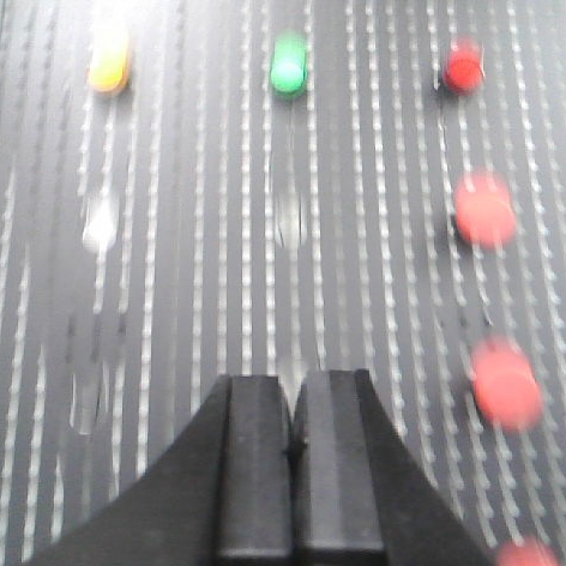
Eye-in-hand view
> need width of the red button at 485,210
Around 3.5 cm
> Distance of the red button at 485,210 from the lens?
Around 37.4 cm
